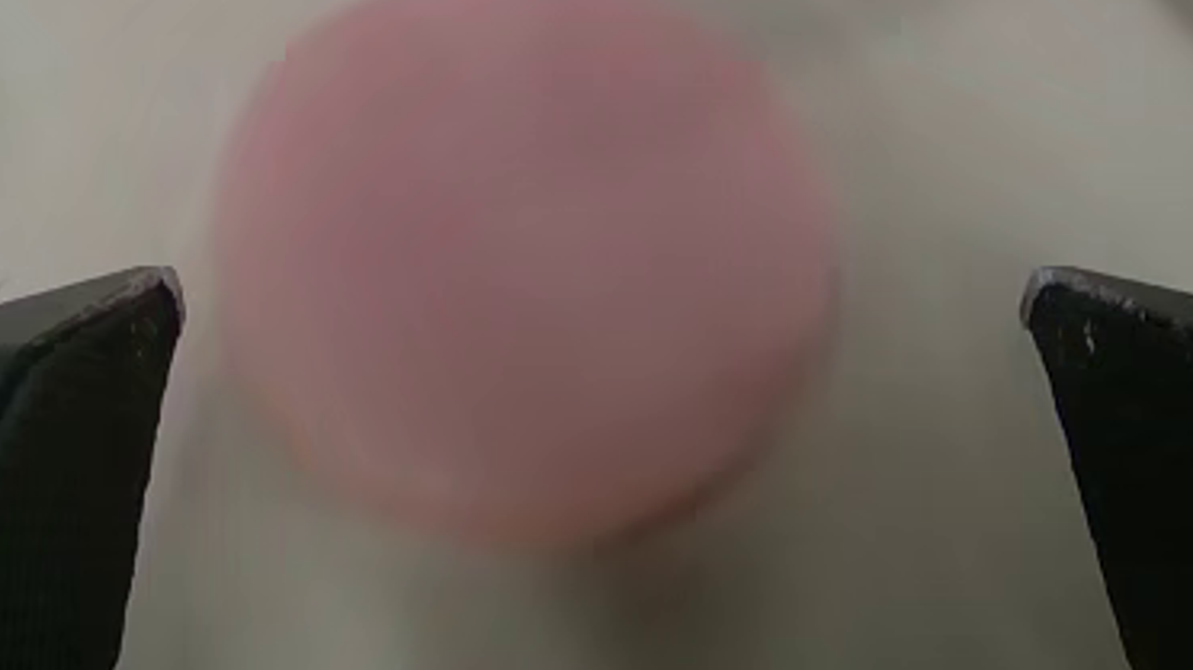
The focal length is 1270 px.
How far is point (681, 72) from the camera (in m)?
0.120
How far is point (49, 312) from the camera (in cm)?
8.6
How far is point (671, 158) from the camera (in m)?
0.113
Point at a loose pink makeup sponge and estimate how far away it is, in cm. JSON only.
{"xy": [521, 254], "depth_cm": 10.6}
